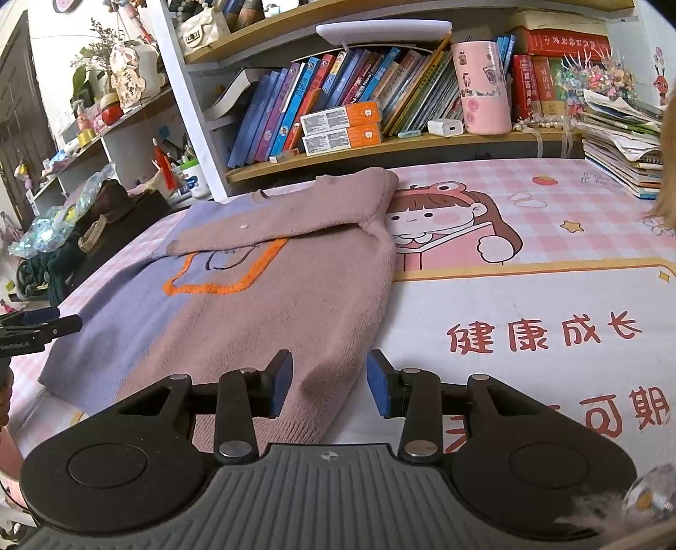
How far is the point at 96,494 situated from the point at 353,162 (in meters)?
0.613

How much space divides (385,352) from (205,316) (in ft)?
0.517

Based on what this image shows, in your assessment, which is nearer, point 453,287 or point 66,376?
point 453,287

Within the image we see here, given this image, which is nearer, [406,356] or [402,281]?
[406,356]

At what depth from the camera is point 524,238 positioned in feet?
0.788

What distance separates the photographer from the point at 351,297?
0.728 feet

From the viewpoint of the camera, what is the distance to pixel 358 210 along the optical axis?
32.2cm

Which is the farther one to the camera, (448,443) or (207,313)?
(207,313)

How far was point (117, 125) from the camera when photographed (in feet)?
2.202

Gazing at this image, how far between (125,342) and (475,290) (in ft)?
1.016

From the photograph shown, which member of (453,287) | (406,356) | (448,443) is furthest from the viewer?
(453,287)

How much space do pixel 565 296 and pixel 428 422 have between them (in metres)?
0.176

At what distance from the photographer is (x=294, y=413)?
14.5 centimetres

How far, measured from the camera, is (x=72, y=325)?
0.241m

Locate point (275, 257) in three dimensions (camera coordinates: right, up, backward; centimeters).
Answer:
(-5.3, 2.6, -31.5)

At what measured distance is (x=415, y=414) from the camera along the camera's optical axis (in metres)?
0.069

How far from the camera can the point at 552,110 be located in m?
0.449

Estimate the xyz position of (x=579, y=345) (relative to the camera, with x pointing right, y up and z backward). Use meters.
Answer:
(0.146, -0.036, -0.139)

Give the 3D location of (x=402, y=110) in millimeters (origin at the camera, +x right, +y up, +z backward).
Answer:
(138, 319, -511)

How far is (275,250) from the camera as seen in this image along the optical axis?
32.6cm

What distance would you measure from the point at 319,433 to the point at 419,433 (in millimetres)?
91

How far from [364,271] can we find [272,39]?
586 millimetres

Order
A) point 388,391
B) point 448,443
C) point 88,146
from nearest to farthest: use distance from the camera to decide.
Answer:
1. point 388,391
2. point 448,443
3. point 88,146
